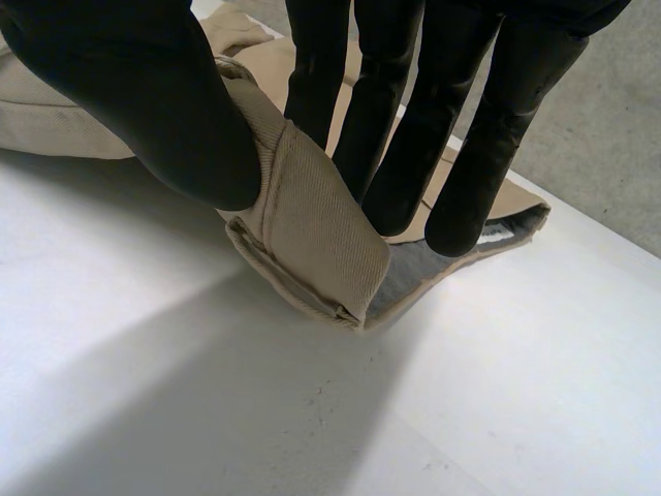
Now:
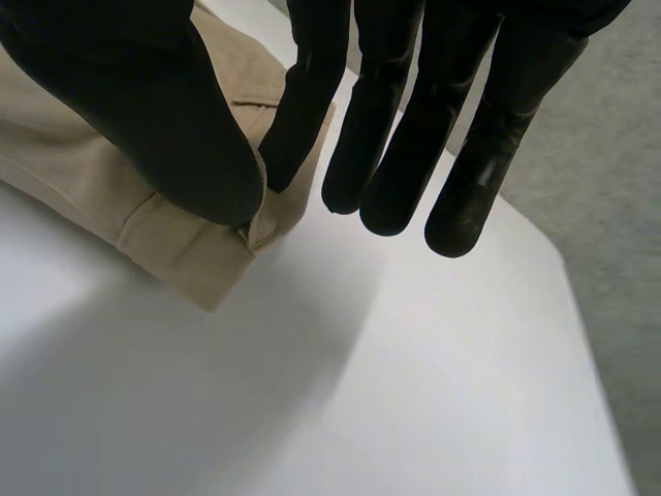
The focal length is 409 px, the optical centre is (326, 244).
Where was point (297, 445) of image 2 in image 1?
out of view
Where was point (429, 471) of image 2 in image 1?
out of view
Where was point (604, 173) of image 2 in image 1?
out of view
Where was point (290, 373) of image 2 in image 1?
out of view
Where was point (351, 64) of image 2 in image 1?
hidden
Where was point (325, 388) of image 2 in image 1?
out of view
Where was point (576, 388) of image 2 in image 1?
out of view
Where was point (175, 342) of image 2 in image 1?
out of view
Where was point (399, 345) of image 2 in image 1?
out of view
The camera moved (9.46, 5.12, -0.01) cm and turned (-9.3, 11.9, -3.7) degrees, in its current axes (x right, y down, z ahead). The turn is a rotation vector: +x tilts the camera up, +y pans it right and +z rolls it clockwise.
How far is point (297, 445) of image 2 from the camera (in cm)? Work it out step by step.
Same point in image 1: out of view, so can't triangulate
Depth by eye ≈ 16.3 cm
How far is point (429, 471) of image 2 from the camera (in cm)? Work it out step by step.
Same point in image 1: out of view, so can't triangulate
Depth by eye ≈ 19.5 cm
